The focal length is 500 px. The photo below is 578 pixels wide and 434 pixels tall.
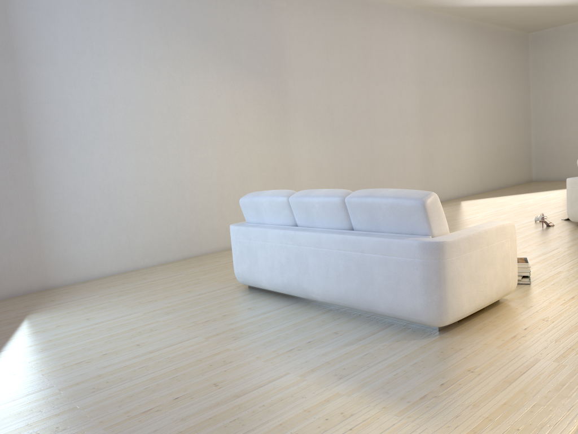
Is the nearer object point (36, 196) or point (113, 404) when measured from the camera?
point (113, 404)

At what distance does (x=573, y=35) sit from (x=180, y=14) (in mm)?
9669

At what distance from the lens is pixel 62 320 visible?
391 centimetres

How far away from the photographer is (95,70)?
5276mm

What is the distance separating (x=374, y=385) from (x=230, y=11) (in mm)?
5373

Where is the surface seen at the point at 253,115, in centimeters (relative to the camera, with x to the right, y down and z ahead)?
(-48, -135, 667)

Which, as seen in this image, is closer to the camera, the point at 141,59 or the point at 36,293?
the point at 36,293

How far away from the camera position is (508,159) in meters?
11.6

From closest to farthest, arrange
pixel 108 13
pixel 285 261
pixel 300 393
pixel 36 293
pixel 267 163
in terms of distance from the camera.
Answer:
pixel 300 393, pixel 285 261, pixel 36 293, pixel 108 13, pixel 267 163

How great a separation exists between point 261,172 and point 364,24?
10.7 ft

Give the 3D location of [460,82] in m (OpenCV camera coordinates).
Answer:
(3.46, -2.70, 10.10)

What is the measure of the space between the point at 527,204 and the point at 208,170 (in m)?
5.44

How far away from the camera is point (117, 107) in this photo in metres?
5.45

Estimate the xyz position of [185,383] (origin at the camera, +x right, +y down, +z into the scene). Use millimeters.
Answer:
(-533, 861, 2592)

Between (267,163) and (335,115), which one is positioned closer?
(267,163)

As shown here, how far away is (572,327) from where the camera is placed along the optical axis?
2902 mm

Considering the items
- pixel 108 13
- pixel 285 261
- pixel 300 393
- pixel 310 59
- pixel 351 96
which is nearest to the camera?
pixel 300 393

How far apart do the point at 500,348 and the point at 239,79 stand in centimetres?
489

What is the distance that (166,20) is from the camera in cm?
580

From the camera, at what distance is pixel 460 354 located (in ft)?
8.75

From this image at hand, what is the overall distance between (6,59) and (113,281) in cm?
236

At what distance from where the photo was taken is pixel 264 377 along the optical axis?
258 cm

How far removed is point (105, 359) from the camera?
119 inches
